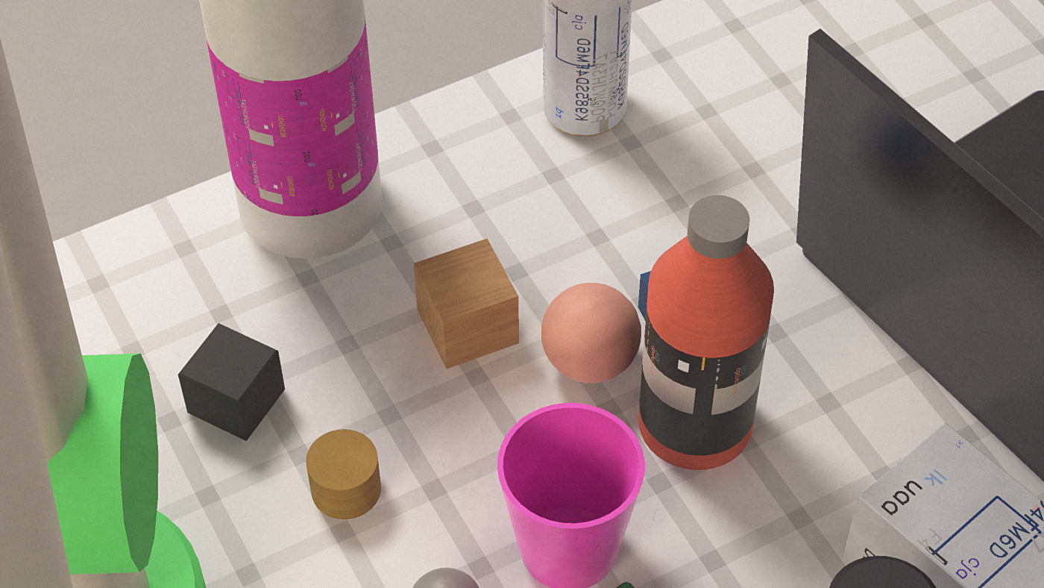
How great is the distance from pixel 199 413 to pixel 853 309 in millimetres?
384

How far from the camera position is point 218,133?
247.6 centimetres

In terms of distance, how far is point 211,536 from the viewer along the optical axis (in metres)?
1.080

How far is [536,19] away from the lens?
259.1 cm

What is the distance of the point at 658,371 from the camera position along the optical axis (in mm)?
1050

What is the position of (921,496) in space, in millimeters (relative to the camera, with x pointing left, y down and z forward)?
(-203, 103, 1016)

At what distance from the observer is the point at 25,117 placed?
8.179 ft

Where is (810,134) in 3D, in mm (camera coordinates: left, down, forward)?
(-158, -88, 1096)

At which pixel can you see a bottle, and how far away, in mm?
(705,339), 1006 mm

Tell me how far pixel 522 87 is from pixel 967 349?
1.149ft

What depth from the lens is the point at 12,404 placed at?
46.0 centimetres

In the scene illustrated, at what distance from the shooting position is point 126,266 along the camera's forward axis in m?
1.192

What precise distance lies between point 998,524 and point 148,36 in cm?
178.6

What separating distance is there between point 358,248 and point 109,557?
35.6 centimetres

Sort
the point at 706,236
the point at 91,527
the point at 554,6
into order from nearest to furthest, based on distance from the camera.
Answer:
the point at 91,527 → the point at 706,236 → the point at 554,6

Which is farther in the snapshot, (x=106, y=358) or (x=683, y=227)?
(x=683, y=227)

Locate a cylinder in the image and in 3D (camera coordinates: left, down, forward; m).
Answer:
(344, 474), at (0.095, 0.096, 1.068)

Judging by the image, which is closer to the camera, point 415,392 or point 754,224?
point 415,392

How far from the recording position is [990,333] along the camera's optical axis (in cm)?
105.0
